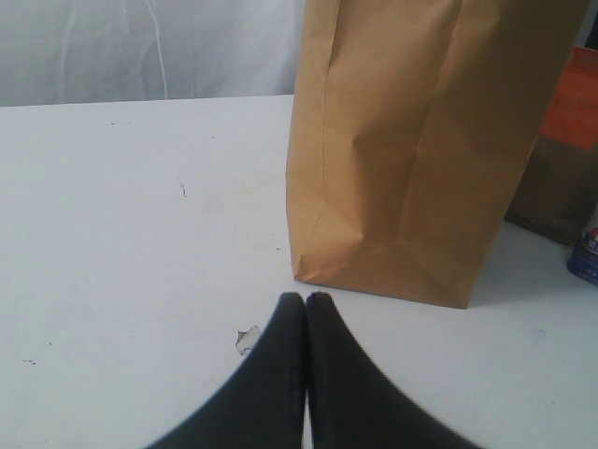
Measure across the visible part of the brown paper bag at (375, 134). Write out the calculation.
Actual span ≈ 16.3 cm
Edges: (292, 124), (528, 154)
Span in pixels = √((528 - 292)² + (154 - 124)²) = 238 px
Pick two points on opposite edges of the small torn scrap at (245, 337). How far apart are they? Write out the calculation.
Actual span ≈ 2.1 cm
Edges: (236, 347), (257, 327)
Span in pixels = √((257 - 236)² + (347 - 327)²) = 29 px
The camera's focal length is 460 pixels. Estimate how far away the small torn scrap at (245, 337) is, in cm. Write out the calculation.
Depth = focal length × actual span / span in pixels = 460 × 2.1 / 29 = 33.3 cm
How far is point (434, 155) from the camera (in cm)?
29.5
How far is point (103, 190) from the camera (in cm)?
48.0
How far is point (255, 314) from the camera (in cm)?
35.1
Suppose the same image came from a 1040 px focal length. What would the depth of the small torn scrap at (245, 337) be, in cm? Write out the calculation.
Depth = focal length × actual span / span in pixels = 1040 × 2.1 / 29 = 75.3 cm
